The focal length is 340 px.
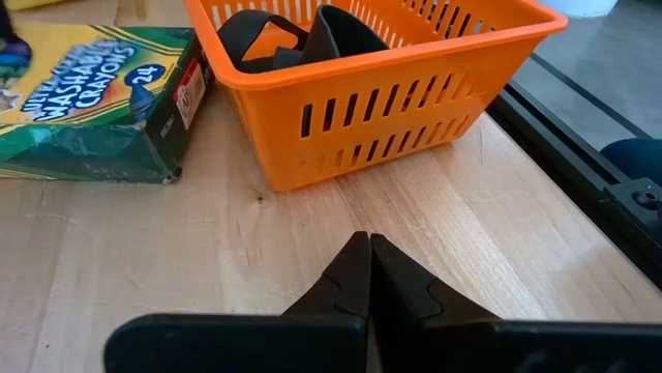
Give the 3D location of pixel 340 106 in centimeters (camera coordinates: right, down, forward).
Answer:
(0.2, -2.1, 8.6)

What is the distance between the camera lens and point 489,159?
0.128 meters

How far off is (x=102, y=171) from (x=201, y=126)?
0.121ft

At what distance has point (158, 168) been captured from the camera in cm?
10.4

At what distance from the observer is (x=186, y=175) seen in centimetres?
11.0

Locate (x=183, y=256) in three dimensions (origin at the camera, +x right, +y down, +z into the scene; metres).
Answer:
(-0.043, 0.019, 0.095)

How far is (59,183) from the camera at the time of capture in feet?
0.354

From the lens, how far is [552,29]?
8.9cm

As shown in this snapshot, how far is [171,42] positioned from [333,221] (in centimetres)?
8.8

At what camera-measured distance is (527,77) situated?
117.5 centimetres

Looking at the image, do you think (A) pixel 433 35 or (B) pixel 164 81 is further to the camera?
(A) pixel 433 35

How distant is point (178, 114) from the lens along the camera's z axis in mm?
111

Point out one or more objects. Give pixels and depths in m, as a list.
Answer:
- crayon box [93,93]: 0.103 m
- orange basket [393,93]: 0.091 m

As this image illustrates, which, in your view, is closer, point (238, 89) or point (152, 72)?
point (238, 89)

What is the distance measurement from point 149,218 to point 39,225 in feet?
0.104

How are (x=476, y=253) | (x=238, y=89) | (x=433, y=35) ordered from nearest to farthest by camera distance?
(x=238, y=89) → (x=476, y=253) → (x=433, y=35)

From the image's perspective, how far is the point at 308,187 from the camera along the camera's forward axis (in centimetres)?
11.2
